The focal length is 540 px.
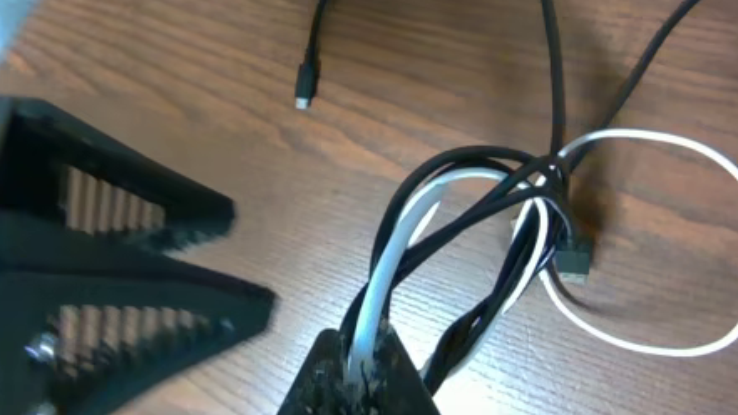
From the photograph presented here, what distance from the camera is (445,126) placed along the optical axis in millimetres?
303

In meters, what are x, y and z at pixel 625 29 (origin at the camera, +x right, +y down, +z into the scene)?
(0.125, -0.088, 0.268)

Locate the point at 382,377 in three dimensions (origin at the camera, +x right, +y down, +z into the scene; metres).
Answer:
(0.002, 0.023, 0.075)

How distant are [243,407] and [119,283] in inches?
10.24

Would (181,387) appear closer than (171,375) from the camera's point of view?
No

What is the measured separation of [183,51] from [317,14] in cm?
10.6

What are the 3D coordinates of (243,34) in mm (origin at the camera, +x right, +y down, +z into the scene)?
(-83, -114, 349)

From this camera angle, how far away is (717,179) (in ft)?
0.842

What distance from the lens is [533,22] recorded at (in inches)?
11.14

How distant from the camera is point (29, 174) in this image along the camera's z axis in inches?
6.40

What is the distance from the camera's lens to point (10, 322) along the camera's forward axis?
0.110 m

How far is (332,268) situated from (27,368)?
0.218 metres

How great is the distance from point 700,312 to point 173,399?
326 millimetres

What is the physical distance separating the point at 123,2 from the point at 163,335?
332 millimetres

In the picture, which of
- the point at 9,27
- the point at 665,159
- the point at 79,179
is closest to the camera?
the point at 9,27

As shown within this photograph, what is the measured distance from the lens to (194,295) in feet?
0.460

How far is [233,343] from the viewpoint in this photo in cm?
15.6

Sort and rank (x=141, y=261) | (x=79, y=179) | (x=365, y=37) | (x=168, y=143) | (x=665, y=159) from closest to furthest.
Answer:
(x=141, y=261)
(x=79, y=179)
(x=665, y=159)
(x=365, y=37)
(x=168, y=143)

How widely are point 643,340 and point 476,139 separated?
12.8cm

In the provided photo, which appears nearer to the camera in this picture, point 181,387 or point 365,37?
point 365,37

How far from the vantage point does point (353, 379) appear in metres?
0.075

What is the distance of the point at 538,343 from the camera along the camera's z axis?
0.289m

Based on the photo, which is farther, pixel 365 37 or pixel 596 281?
pixel 365 37
